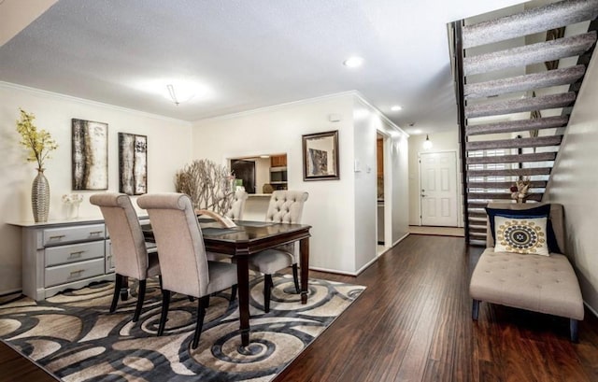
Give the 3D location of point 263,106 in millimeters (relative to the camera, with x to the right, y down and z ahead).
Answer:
(-526, -1230, 4391)

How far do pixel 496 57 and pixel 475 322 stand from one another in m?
2.26

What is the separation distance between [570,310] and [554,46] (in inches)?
82.4

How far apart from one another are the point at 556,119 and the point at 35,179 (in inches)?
227

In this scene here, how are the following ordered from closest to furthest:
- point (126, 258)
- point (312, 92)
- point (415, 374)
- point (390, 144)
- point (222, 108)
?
point (415, 374) < point (126, 258) < point (312, 92) < point (222, 108) < point (390, 144)

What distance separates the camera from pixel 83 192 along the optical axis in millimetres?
3939

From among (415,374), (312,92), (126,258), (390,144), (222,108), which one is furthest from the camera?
(390,144)

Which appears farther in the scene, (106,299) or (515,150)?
(515,150)

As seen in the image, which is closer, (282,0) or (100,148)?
(282,0)

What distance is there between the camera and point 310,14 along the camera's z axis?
206cm

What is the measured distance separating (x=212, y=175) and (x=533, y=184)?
14.2 ft

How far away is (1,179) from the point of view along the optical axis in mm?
3271

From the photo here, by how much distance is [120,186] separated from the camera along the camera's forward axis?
14.1 ft

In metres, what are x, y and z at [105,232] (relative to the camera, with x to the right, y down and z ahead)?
(-2.30, 0.49, 3.56)

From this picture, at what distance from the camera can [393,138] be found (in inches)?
231

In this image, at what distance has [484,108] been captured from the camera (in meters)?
3.33

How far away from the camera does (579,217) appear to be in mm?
2777

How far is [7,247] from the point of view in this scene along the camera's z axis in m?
3.30

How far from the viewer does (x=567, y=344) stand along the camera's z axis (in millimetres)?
2057

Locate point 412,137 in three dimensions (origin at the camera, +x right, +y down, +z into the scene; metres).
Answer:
(2.96, -1.39, 7.82)

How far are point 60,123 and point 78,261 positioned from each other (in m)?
1.72

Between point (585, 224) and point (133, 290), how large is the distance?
4426 mm

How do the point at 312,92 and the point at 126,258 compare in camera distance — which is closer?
the point at 126,258
